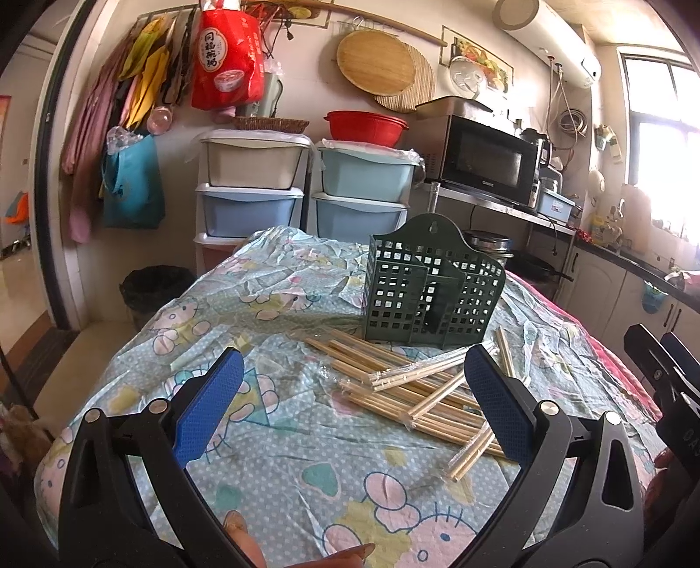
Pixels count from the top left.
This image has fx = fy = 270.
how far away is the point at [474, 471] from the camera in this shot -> Seen from the camera, the point at [474, 471] lies at a depth of 6.3 inches.
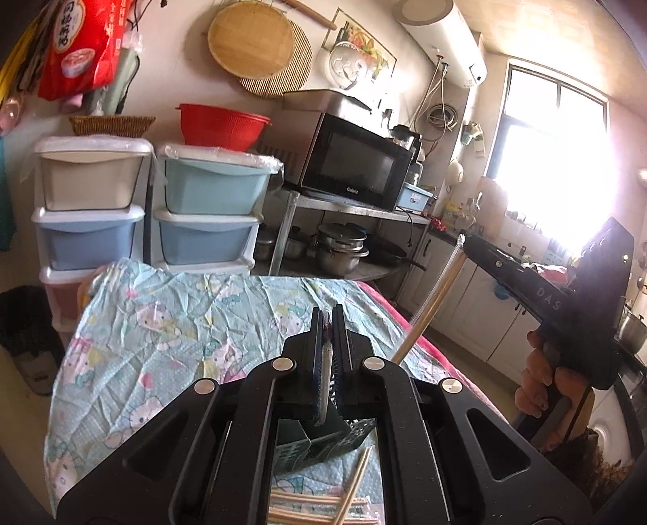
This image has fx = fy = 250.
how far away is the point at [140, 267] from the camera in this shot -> Seen from the camera, the point at [140, 267] lies at a depth of 18.3 inches.
